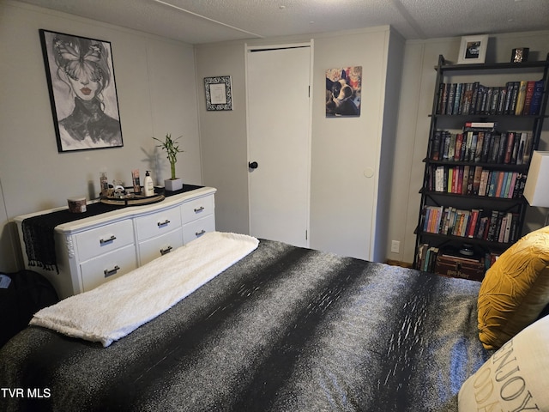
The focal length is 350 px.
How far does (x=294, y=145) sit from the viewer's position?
342cm

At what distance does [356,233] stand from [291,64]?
1690 mm

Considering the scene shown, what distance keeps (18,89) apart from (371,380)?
8.78 feet

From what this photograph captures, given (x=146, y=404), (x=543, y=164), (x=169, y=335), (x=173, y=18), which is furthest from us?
(x=173, y=18)

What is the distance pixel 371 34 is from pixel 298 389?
9.04 feet

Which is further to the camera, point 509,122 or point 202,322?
point 509,122

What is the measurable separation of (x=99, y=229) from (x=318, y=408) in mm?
1893

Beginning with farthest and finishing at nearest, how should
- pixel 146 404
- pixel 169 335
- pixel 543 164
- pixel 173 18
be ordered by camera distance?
pixel 173 18
pixel 543 164
pixel 169 335
pixel 146 404

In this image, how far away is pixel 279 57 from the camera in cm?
329

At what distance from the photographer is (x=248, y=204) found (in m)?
3.79

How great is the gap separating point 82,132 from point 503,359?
290cm

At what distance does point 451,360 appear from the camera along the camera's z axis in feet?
4.06

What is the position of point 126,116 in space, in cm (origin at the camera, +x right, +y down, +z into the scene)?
(-128, -77, 303)

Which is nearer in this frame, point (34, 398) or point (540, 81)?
point (34, 398)

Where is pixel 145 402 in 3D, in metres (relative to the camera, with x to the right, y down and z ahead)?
(-0.40, 0.60, 1.07)

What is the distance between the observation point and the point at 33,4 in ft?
7.55

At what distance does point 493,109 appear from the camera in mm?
2846

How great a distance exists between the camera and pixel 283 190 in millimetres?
3574

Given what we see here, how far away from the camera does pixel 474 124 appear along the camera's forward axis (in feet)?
9.67

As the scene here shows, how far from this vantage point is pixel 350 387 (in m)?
1.13

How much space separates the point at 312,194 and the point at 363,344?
221cm

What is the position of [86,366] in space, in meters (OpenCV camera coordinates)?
(-0.65, 0.55, 1.21)

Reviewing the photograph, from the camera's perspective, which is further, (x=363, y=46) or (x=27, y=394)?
(x=363, y=46)
